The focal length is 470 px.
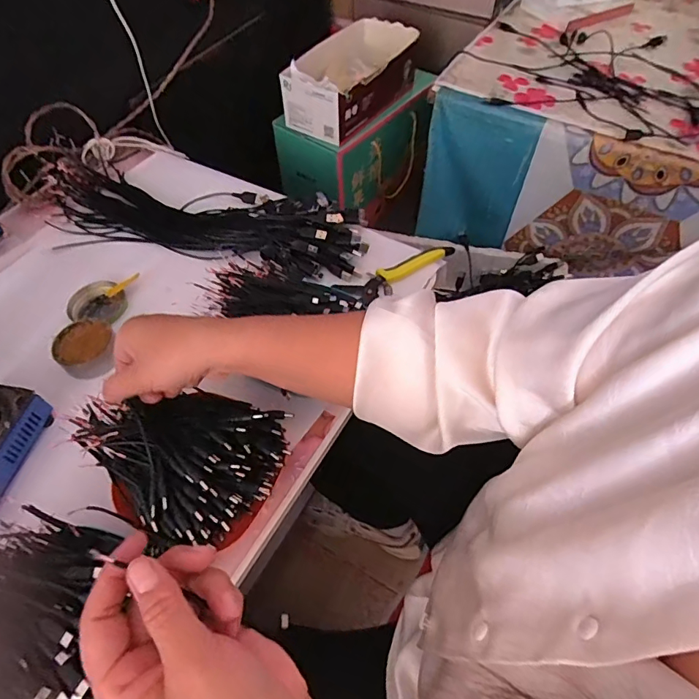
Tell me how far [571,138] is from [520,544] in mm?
668

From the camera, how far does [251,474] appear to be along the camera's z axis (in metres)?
0.397

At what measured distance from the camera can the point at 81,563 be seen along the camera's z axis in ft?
1.168

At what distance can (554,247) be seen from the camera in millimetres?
866

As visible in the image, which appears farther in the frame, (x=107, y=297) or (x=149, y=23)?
(x=149, y=23)

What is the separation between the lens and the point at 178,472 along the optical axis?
374 millimetres

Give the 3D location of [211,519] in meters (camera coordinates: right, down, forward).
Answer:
(-0.109, 0.134, 0.371)

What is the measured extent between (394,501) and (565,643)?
401 mm

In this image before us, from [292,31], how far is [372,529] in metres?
0.985

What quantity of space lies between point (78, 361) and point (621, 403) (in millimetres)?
496

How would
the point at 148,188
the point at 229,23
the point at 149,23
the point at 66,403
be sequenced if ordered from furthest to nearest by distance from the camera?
the point at 229,23, the point at 149,23, the point at 148,188, the point at 66,403

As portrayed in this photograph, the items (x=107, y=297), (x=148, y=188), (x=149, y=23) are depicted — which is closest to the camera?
(x=107, y=297)

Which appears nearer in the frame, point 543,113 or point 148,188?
point 148,188

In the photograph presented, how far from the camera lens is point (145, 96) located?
0.782 m

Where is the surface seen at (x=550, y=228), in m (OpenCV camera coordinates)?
(0.360, -0.217, 0.846)

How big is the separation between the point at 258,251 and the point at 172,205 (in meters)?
0.170

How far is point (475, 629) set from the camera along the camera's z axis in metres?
0.277

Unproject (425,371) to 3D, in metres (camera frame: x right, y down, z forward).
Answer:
(0.056, 0.016, 0.349)

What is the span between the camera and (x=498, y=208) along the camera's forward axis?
34.49 inches

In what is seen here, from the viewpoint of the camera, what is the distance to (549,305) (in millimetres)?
321

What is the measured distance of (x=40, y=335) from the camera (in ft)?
1.814

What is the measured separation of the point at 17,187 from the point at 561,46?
93.0 centimetres

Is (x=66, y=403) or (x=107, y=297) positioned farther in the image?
(x=107, y=297)
